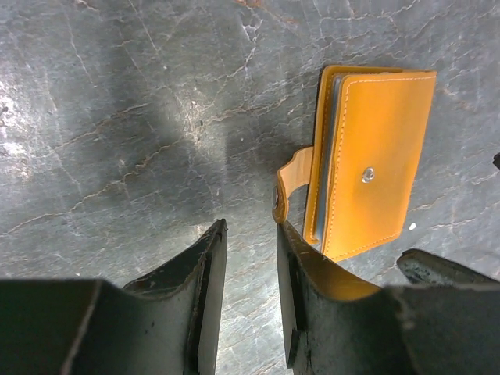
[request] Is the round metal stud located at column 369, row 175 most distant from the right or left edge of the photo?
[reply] left
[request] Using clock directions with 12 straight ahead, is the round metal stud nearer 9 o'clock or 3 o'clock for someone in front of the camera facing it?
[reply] 9 o'clock
